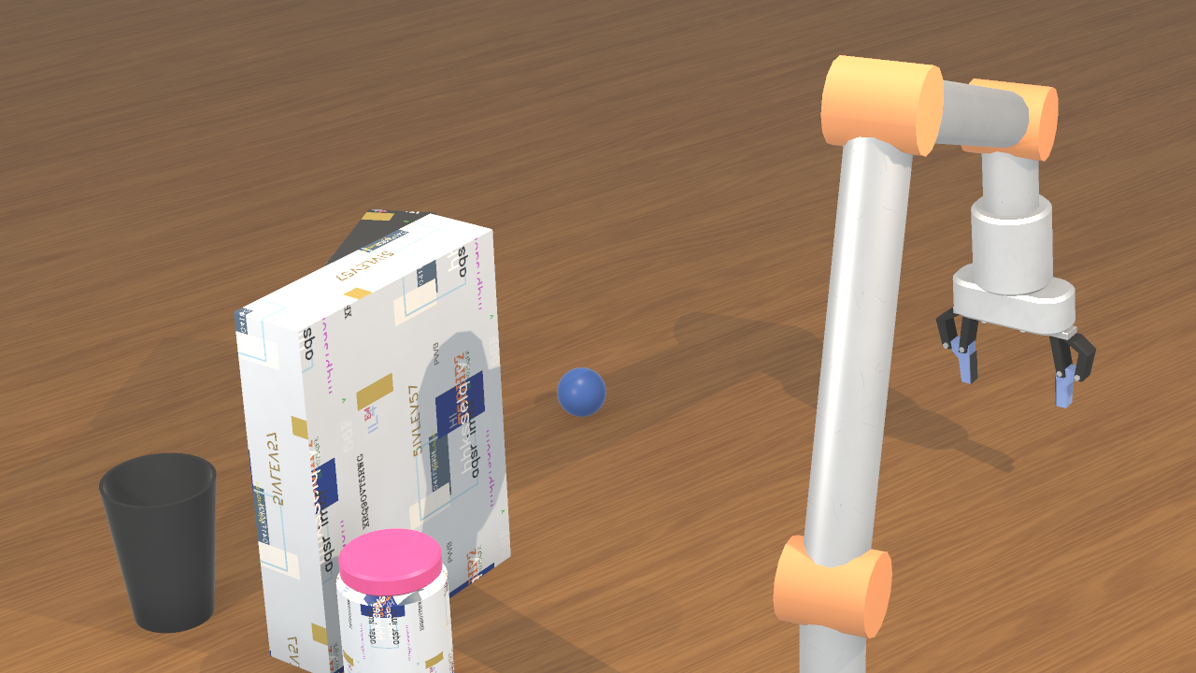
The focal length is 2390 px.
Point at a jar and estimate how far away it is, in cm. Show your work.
Location: (394, 604)
Edges: (338, 606), (448, 598)
Apparent span = sqrt((448 - 338)**2 + (606 - 598)**2) = 110 px
True span ~ 7.5 cm
Depth = focal length * true span / apparent span = 2390 * 7.5 / 110 = 163.0 cm
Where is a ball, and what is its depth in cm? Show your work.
Location: (581, 392)
Edges: (581, 367), (581, 416)
Apparent span = 416 - 367 = 49 px
True span ~ 4.2 cm
Depth = focal length * true span / apparent span = 2390 * 4.2 / 49 = 204.9 cm
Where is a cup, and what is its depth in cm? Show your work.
Location: (164, 537)
Edges: (157, 453), (157, 632)
Apparent span = 632 - 453 = 179 px
True span ~ 13.3 cm
Depth = focal length * true span / apparent span = 2390 * 13.3 / 179 = 177.6 cm
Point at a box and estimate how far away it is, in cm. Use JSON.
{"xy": [374, 421], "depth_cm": 168.6}
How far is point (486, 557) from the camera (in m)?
1.84
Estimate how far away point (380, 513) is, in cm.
171.6
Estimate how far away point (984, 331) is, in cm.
221.3
